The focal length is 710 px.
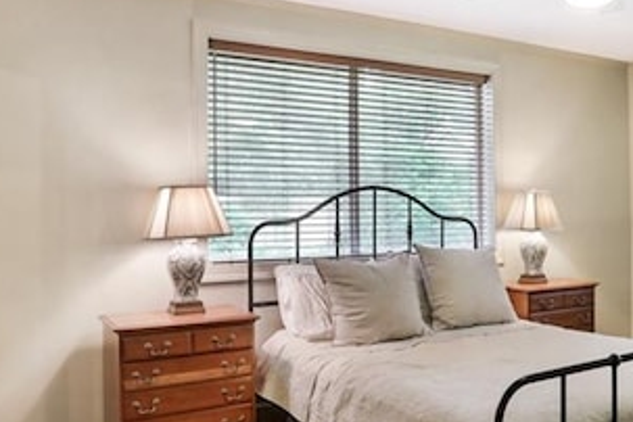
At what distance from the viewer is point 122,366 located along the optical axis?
10.9 feet

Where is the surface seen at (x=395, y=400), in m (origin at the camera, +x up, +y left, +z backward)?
(-0.72, -0.31, -2.64)

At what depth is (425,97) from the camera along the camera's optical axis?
4.70 meters

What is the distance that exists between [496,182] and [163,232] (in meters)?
2.36

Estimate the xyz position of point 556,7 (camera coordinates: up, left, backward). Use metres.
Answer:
(1.21, -1.43, -4.03)

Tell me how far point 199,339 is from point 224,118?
4.33ft

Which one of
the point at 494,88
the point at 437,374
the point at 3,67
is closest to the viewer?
the point at 437,374

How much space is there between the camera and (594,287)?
4774 mm

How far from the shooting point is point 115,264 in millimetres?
3809

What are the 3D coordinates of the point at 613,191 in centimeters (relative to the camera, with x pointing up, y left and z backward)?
(16, -241, -543)

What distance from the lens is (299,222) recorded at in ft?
13.9

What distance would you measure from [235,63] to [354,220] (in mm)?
1156

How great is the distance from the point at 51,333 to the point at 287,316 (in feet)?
3.69

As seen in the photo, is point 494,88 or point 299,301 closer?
point 299,301

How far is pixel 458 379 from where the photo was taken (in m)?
2.74

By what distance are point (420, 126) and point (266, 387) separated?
1996 mm

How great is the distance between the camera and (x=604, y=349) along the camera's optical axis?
121 inches

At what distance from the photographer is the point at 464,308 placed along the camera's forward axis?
12.4 ft

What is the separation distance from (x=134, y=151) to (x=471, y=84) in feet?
7.59

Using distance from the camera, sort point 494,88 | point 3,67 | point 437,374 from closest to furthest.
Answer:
point 437,374 < point 3,67 < point 494,88

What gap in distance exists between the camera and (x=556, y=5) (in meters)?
3.98

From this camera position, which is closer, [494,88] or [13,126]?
[13,126]

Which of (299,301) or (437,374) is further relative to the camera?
(299,301)
